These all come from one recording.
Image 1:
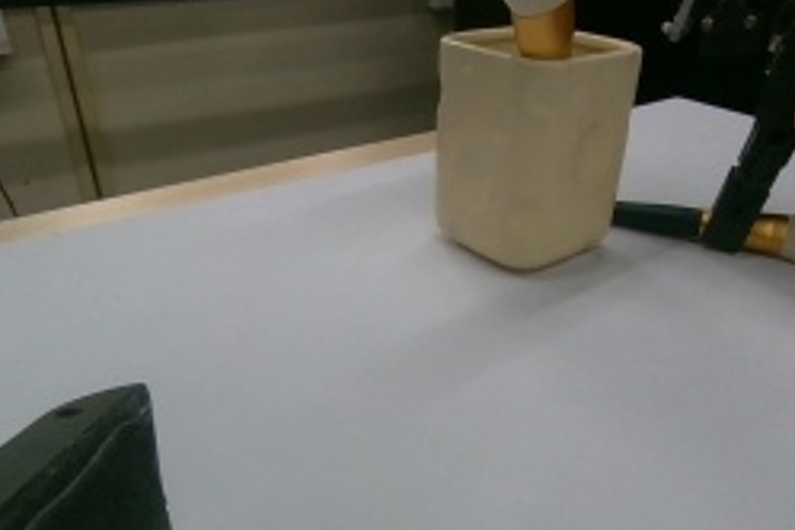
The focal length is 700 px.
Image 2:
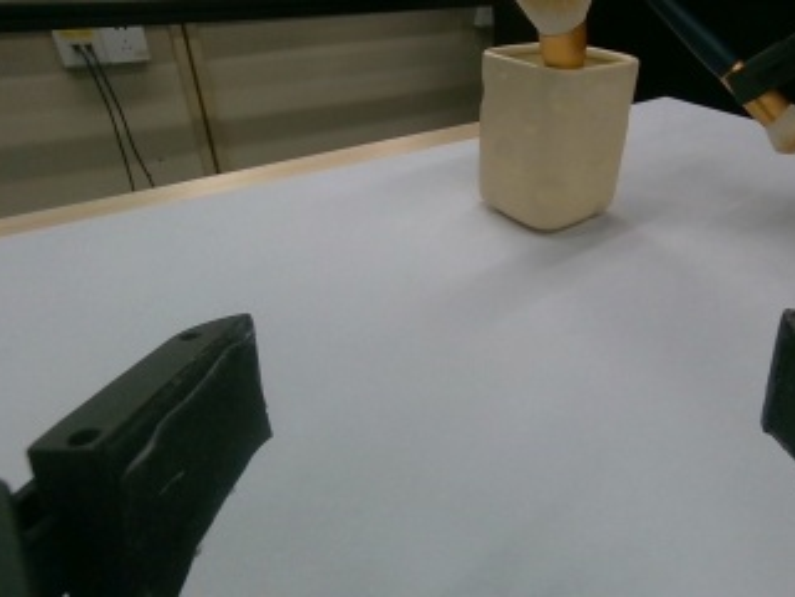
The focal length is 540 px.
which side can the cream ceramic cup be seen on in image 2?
right
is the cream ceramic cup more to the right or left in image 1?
right
